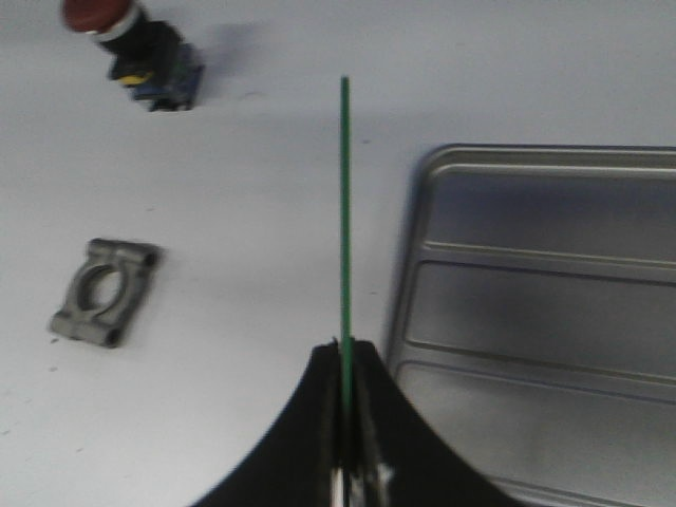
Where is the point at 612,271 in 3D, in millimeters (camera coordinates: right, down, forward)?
(111, 12, 211)

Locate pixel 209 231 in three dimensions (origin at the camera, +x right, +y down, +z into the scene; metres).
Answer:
(-0.067, -0.005, 0.277)

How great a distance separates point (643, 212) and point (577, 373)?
72 mm

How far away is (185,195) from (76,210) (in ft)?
0.24

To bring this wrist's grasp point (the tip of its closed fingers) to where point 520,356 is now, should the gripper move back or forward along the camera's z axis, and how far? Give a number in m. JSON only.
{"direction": "forward", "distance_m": 0.093}

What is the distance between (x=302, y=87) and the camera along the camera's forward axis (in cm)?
29.4

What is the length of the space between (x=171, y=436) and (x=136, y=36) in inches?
7.81

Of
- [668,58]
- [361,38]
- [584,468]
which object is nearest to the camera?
[584,468]

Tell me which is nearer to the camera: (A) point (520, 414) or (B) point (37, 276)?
(A) point (520, 414)

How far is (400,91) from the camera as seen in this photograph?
27.4 centimetres

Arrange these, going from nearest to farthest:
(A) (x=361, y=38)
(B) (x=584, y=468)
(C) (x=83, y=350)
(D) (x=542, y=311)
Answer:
(B) (x=584, y=468), (D) (x=542, y=311), (C) (x=83, y=350), (A) (x=361, y=38)

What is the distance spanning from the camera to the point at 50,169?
0.33 m

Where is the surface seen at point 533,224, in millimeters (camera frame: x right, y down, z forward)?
(86, -7, 226)

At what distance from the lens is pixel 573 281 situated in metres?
0.21

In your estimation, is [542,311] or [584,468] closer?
[584,468]

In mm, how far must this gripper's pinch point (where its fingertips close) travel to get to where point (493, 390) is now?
112

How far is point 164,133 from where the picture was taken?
0.31 meters

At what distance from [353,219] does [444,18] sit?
12.4 cm

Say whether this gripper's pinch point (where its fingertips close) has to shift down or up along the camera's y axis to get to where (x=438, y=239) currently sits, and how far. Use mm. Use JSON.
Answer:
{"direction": "up", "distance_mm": 33}

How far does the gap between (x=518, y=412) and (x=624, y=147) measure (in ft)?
0.39

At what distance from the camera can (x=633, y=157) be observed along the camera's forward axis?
0.22 meters

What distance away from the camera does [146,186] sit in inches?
11.83

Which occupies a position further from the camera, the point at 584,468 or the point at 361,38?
the point at 361,38

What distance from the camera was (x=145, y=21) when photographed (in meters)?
0.27

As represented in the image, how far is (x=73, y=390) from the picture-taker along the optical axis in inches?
10.42

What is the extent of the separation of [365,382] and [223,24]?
0.975 feet

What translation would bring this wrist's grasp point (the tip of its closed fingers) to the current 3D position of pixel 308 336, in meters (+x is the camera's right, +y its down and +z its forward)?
(-0.015, 0.012, 0.124)
